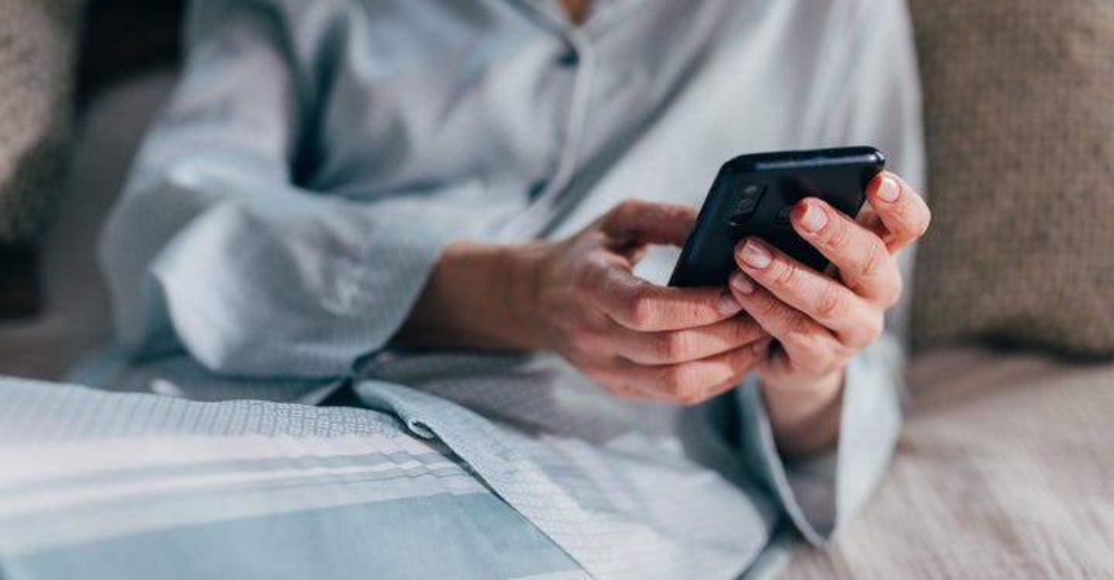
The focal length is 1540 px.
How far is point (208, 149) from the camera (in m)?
0.946
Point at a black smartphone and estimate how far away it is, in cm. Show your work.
Location: (771, 206)
Opposite edges: (670, 277), (876, 149)
Apparent span = sqrt((876 - 670)^2 + (277 - 149)^2) = 243 px
Physical span: about 11.2 cm
Depth = focal length * physical span / apparent span = 1540 * 11.2 / 243 = 71.0 cm
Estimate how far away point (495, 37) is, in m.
0.959
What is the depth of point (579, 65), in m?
0.946
